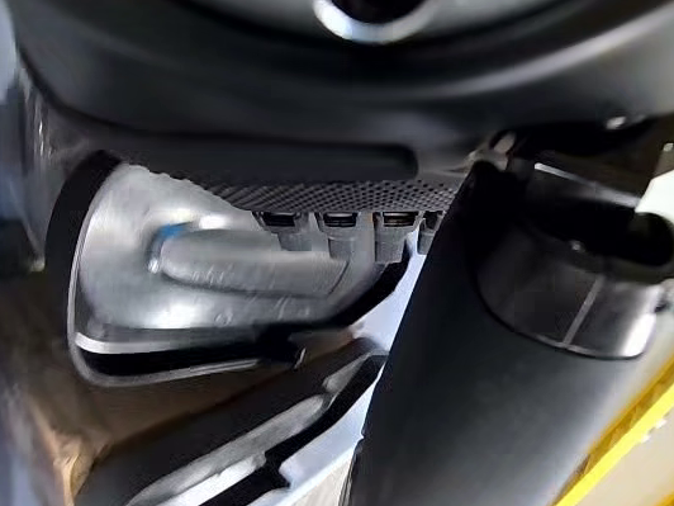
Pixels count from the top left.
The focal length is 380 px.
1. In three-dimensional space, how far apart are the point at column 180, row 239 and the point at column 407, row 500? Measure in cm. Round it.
19 cm
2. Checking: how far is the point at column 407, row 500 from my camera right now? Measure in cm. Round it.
7 cm
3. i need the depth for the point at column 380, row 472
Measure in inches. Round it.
3 in
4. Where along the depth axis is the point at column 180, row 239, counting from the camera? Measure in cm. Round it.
22 cm
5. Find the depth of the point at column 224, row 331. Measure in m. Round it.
0.27 m
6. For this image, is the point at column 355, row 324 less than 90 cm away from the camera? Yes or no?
yes
